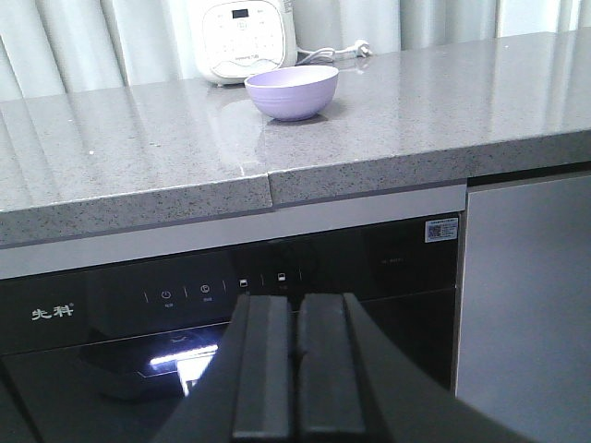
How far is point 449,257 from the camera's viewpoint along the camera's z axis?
0.57 metres

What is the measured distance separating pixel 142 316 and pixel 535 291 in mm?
500

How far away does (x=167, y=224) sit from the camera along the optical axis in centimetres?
50.0

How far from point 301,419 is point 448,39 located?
116.2cm

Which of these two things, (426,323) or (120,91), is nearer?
(426,323)

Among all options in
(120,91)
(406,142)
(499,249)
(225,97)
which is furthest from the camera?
(120,91)

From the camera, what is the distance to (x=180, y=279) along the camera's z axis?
536mm

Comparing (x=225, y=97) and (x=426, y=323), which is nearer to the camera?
(x=426, y=323)

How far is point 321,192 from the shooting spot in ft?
1.64

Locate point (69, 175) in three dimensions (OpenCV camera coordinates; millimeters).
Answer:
(-268, -35, 544)

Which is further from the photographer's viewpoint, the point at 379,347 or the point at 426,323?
the point at 426,323

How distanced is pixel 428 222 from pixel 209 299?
27.7 cm

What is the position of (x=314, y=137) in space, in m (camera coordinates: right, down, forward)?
(0.021, -0.086, 0.571)

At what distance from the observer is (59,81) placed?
1042mm

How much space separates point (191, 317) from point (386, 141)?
313mm

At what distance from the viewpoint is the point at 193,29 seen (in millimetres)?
865

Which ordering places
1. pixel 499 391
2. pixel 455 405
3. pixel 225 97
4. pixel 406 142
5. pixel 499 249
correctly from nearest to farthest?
pixel 455 405
pixel 406 142
pixel 499 249
pixel 499 391
pixel 225 97

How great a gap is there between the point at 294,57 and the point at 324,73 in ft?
0.85

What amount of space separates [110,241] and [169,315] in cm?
11.7

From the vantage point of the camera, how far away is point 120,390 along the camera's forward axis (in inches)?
23.41

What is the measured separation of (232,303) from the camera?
55.8cm

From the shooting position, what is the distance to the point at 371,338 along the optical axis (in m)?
0.09

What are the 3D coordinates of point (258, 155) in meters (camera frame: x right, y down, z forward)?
(-0.046, -0.058, 0.532)
